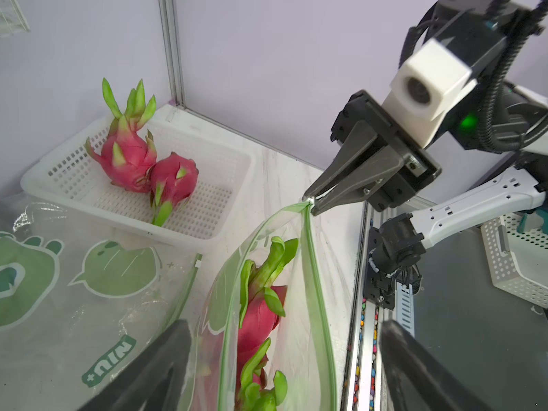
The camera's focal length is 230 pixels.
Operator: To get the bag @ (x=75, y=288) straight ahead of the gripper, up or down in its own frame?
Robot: Down.
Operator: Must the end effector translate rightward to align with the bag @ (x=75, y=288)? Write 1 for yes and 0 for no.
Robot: 0
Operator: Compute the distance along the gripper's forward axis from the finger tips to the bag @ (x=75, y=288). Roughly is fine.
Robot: 17 centimetres.
